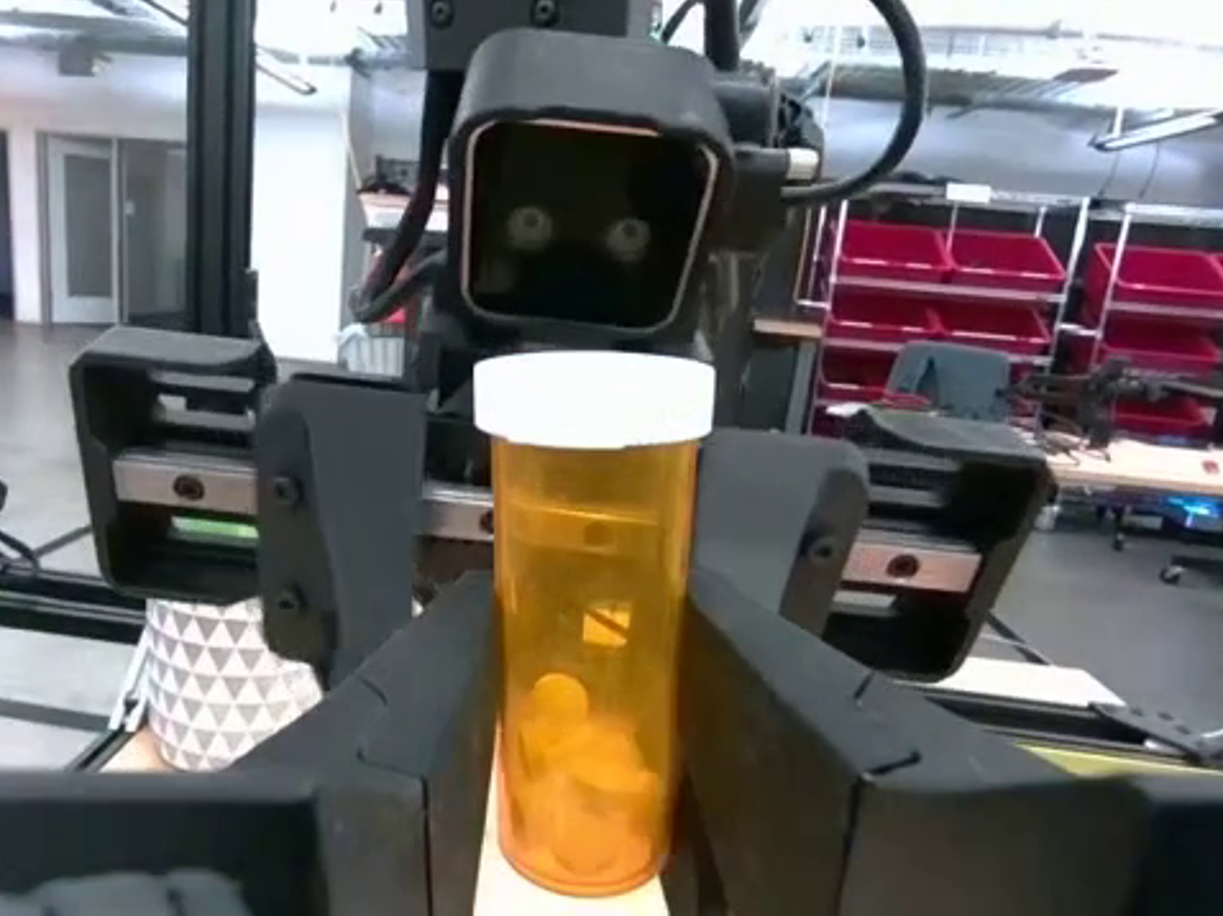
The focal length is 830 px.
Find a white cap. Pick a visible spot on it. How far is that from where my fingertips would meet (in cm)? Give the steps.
Where the fingertips would meet: at (576, 601), depth ≈ 10.9 cm
White cap: at (571, 400), depth ≈ 8.5 cm
Forward = object depth − fingertip depth = 8.5 − 10.9 = -2.4 cm
Right of the fingertips ≈ -0.3 cm
Down from the fingertips ≈ -2.5 cm
Total distance = √(forward² + right² + down²) = √((-2.4)² + (-0.3)² + (-2.5)²) = 3.5 cm
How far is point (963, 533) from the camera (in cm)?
16.4
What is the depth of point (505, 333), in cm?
17.3
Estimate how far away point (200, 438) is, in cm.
16.8
